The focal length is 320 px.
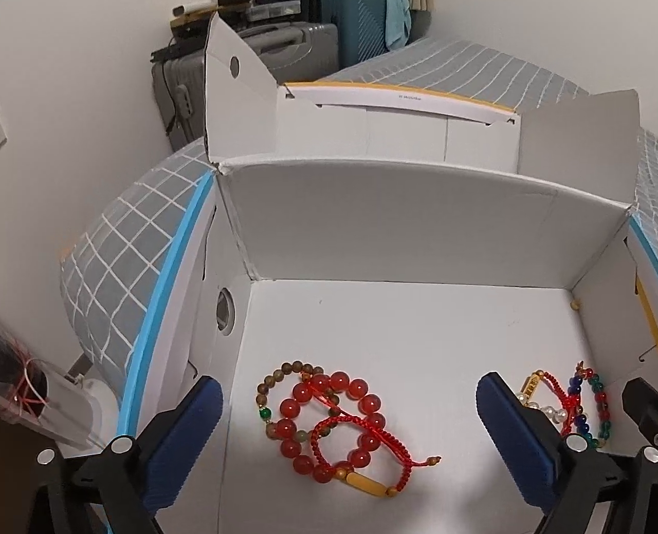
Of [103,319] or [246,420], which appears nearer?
[246,420]

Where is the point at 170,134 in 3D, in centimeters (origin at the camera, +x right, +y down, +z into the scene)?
(-41.2, -35.1, 69.8)

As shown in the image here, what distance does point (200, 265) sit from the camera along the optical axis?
17.1 cm

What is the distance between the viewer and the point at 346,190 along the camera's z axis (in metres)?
0.203

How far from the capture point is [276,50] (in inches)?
23.87

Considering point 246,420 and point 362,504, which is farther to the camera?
point 246,420

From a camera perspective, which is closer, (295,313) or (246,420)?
(246,420)

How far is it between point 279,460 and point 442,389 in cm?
13.1

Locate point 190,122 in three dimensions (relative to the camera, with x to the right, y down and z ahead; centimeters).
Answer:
(-31.4, -33.1, 61.5)

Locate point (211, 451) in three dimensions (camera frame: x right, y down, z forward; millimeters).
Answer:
(-80, 119, 172)

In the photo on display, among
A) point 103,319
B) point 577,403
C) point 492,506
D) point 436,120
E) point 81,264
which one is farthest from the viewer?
point 436,120

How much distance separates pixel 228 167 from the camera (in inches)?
7.42

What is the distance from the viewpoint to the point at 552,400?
19.7 centimetres

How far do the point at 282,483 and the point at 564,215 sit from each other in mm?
290

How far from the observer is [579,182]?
25.3 cm

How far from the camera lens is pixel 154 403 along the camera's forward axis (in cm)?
11.3

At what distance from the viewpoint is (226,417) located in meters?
0.201

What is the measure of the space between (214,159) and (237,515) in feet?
0.790

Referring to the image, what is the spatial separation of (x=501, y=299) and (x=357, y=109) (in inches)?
11.54

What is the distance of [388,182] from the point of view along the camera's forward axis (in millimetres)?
196

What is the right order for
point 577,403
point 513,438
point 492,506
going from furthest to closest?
point 577,403
point 492,506
point 513,438

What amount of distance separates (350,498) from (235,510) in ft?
0.268

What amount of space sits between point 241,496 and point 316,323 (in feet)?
0.486
